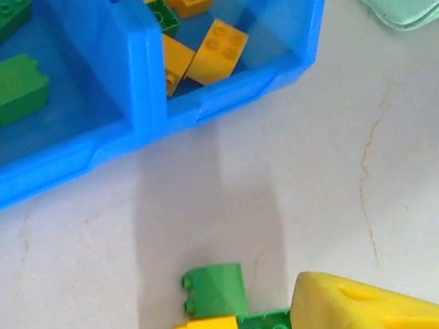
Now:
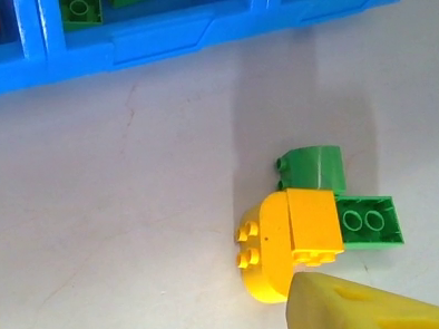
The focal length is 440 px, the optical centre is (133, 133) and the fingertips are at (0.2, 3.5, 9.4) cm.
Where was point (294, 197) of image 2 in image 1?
out of view
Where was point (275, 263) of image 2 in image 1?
out of view
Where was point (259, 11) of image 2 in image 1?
[145, 129]
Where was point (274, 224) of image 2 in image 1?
out of view
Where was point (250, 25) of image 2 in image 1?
[140, 140]
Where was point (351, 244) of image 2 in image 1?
out of view
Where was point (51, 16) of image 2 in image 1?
out of view
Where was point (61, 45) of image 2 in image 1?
out of view
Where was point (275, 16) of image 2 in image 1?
[166, 127]
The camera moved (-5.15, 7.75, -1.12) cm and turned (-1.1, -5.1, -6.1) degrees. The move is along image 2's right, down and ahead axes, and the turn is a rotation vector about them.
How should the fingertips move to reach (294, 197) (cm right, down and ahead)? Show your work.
In image 1: out of view, so can't triangulate
Depth ≈ 26.7 cm
Right of the camera ≈ 9.9 cm
Down from the camera ≈ 4.0 cm
From the fingertips = (right, down, depth) - fingertips = (9.9, 4.0, 26.7) - (0.2, 3.5, 9.4) = (9.7, 0.5, 17.3) cm
Between the fingers? no
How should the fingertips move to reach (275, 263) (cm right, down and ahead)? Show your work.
In image 1: out of view, so can't triangulate
Depth ≈ 24.9 cm
Right of the camera = (x - centre x) × depth / focal length = (275 - 133) × 24.9 / 440 = 8.0 cm
Down from the camera = (y - centre y) × depth / focal length = (263 - 133) × 24.9 / 440 = 7.4 cm
From the fingertips = (right, down, depth) - fingertips = (8.0, 7.4, 24.9) - (0.2, 3.5, 9.4) = (7.8, 3.9, 15.5) cm
Between the fingers? no
